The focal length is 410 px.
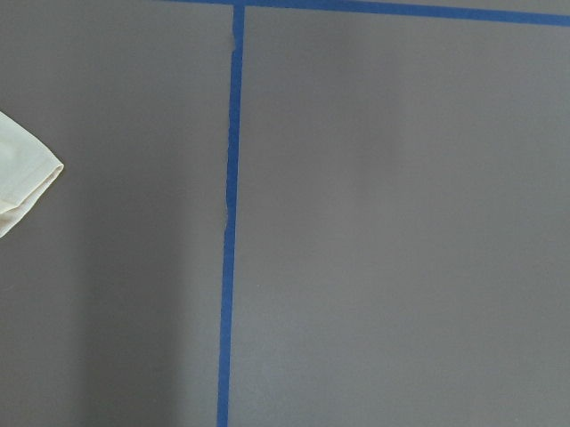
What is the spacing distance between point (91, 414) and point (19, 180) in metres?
0.22

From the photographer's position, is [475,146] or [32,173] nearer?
[32,173]

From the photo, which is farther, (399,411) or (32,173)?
(399,411)

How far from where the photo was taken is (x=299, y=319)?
1.225 ft

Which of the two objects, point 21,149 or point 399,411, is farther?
point 399,411

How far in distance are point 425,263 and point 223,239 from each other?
18.4 centimetres

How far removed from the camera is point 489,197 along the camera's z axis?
1.236ft

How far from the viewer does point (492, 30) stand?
0.37 metres

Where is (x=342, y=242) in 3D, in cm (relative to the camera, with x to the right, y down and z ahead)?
(5.1, 2.7, 37.2)

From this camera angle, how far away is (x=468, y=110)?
373 millimetres

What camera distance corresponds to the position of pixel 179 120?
362mm

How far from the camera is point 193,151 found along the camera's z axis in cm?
36.4

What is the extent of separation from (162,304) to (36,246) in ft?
0.40

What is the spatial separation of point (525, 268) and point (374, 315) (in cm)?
14.7

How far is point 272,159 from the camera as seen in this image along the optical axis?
1.204 feet

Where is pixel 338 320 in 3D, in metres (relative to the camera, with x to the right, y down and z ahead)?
(0.048, 0.099, 0.375)

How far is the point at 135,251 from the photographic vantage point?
365mm

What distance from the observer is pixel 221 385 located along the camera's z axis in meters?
0.37

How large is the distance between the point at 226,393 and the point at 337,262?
15.5 cm

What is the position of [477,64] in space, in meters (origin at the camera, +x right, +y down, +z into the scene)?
(0.173, -0.134, 0.372)

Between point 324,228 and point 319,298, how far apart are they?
64mm
